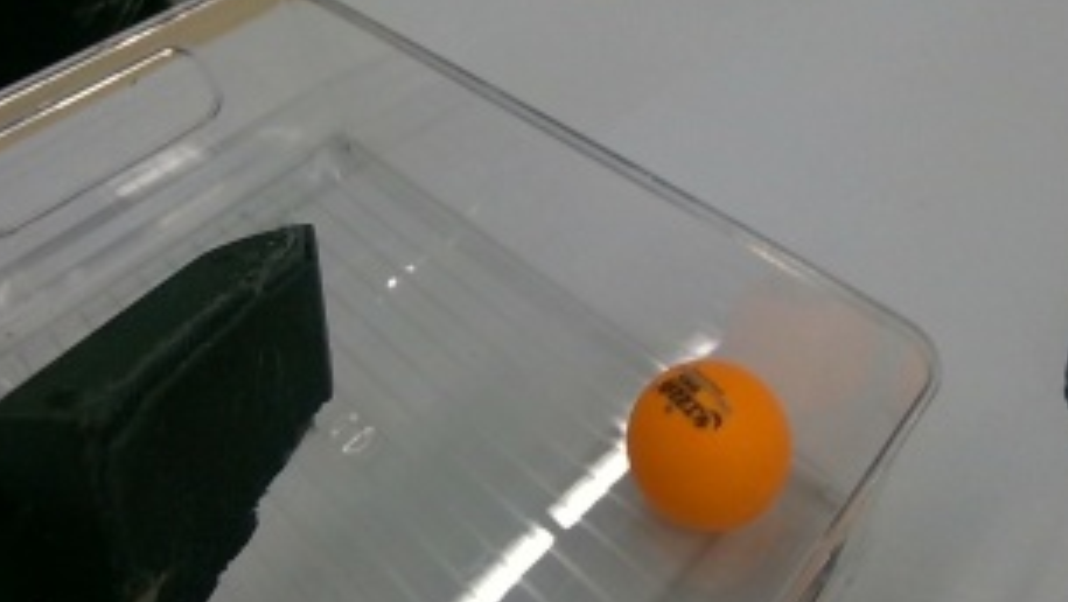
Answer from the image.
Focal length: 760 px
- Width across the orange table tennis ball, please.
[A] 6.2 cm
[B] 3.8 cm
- B
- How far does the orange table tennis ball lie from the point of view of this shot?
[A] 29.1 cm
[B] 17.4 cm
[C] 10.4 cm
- B
